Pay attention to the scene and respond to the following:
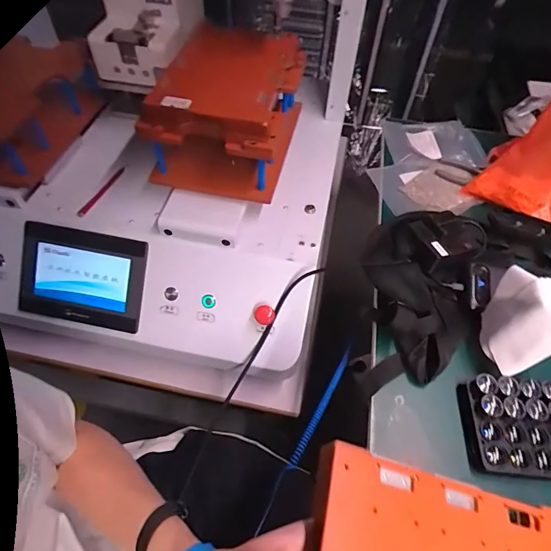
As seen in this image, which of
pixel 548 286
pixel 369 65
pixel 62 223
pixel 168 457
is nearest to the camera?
pixel 548 286

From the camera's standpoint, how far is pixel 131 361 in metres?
0.66

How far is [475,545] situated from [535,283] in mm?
248

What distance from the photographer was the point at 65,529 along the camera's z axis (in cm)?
40.4

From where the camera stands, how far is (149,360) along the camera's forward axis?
0.65m

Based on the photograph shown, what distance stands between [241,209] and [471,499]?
45.1 cm

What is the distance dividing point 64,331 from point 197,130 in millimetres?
387

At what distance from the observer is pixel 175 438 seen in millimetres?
556

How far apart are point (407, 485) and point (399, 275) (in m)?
0.27

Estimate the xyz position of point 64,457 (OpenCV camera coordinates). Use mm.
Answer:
(-212, 183, 397)

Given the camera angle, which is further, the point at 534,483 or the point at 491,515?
the point at 534,483

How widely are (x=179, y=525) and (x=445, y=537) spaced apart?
0.737ft

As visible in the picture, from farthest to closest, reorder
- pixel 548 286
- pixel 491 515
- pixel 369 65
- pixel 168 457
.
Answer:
1. pixel 369 65
2. pixel 168 457
3. pixel 548 286
4. pixel 491 515

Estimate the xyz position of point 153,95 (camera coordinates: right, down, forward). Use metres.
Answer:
(-0.153, -0.226, 0.498)

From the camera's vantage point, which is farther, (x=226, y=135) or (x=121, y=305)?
(x=121, y=305)

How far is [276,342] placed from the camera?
1.951 feet

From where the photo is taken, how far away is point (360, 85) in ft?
4.33

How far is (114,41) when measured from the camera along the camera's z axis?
0.58m

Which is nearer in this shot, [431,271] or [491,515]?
[491,515]

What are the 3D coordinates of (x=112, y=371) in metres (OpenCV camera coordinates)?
(-0.276, 0.163, 0.670)

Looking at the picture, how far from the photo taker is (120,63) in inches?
24.20

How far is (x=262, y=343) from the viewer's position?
23.49 inches

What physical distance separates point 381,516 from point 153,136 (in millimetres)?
509
